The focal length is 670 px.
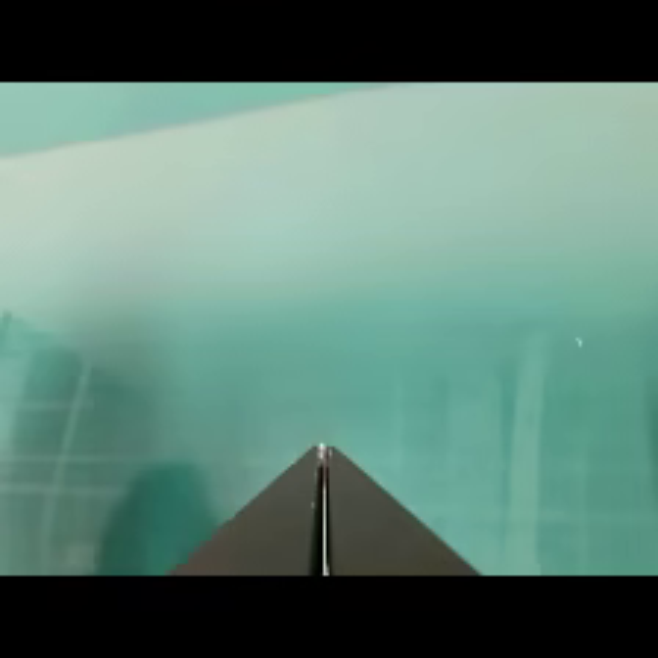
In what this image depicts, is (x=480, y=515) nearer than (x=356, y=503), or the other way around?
(x=356, y=503)

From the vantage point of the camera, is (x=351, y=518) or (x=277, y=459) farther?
(x=277, y=459)

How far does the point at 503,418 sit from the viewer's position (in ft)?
1.474

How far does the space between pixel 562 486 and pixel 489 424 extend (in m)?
0.059

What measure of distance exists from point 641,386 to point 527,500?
0.339 ft

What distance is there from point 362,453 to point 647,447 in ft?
0.584

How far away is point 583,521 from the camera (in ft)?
1.346

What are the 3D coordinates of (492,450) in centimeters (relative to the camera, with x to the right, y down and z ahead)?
(13.6, 5.6, 44.4)

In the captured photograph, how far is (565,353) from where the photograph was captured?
1.482 feet

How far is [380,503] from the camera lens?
131 mm

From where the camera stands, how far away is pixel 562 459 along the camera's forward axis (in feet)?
1.402

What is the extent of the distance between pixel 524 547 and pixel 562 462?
0.194ft

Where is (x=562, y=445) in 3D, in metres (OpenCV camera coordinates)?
(0.177, 0.051, 0.431)

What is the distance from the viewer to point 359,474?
0.475 ft

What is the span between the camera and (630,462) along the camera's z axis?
414mm

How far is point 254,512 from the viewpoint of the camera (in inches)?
5.00

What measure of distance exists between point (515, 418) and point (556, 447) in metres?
0.031

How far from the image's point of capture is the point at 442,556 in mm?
109

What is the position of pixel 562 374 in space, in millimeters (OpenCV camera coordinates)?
(184, 6, 447)

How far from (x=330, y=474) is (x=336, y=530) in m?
0.018
